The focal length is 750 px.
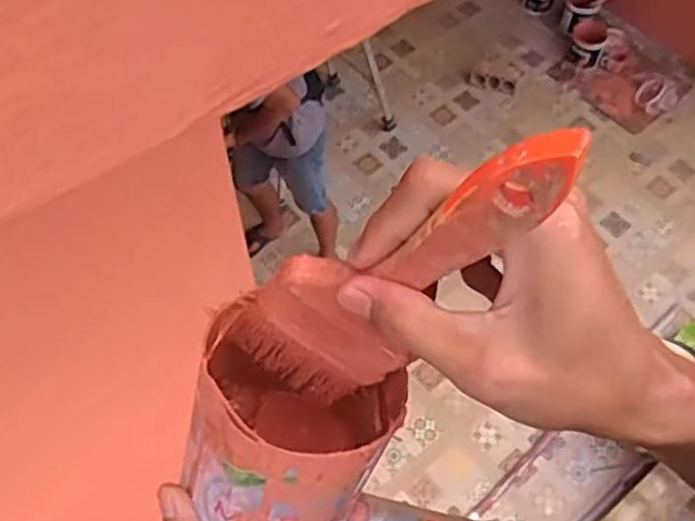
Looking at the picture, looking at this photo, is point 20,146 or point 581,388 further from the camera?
point 581,388

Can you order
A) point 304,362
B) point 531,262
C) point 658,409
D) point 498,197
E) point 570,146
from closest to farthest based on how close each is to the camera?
point 570,146
point 498,197
point 531,262
point 658,409
point 304,362

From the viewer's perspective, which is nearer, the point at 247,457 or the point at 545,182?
the point at 545,182

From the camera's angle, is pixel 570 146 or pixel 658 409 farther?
pixel 658 409

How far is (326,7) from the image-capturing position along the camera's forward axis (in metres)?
0.255

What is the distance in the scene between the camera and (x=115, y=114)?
0.746 feet

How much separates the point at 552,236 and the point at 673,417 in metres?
0.091

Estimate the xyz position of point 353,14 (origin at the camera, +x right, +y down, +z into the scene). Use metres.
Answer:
(0.002, -0.087, 0.263)

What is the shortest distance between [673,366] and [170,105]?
205 millimetres

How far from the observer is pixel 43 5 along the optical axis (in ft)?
0.604

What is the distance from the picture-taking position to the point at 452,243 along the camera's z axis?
0.795 feet

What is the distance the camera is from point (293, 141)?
8.594 feet

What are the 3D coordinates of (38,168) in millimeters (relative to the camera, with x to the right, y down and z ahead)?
(-91, -27, 223)

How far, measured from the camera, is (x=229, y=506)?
0.330 metres

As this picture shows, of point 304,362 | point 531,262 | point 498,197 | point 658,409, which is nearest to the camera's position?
point 498,197

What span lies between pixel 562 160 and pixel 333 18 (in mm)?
103

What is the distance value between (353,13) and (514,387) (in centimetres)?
14.1

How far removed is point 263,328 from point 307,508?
0.079 meters

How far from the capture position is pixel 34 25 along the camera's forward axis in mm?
187

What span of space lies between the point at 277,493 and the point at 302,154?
241.7 centimetres

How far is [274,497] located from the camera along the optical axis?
31.4cm

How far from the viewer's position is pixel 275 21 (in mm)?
246

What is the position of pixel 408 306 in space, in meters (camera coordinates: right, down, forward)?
(0.021, 0.016, 0.263)
